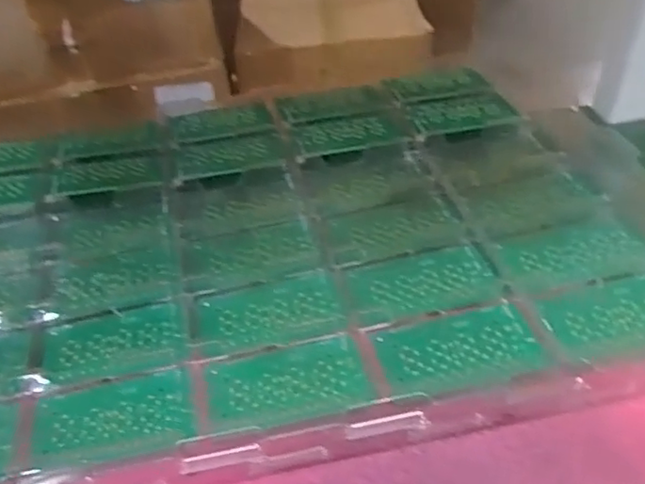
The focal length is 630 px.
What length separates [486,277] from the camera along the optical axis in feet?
1.58

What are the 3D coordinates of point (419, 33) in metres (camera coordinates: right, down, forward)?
(0.244, -0.530, 1.710)

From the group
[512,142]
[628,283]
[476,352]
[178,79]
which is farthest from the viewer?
[178,79]

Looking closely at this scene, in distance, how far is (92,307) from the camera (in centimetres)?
47.4

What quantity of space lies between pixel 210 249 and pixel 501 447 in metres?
0.27

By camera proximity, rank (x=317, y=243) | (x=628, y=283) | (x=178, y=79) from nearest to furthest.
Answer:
(x=628, y=283) → (x=317, y=243) → (x=178, y=79)

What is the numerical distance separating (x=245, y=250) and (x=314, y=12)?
142.8cm

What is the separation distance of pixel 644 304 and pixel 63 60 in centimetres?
91.1

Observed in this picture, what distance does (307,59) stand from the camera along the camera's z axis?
5.284ft

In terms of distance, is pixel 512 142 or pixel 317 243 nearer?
pixel 317 243

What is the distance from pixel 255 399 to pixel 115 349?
4.58 inches

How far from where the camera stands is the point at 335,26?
5.735 ft

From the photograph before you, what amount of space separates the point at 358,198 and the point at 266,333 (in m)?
0.17

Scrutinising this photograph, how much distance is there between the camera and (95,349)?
44.0 cm

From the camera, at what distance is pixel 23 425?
389mm

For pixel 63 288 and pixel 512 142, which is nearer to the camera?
pixel 63 288

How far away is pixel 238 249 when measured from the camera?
52.1cm

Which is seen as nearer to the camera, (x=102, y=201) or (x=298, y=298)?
(x=298, y=298)

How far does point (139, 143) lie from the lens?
62.6 cm

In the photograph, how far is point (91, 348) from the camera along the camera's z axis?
44.1 centimetres

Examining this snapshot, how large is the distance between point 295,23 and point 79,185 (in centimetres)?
128.7

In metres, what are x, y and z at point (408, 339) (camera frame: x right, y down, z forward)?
(0.058, 0.068, 0.434)

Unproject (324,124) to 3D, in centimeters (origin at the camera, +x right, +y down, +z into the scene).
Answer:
(0.0, -11.4, 64.2)
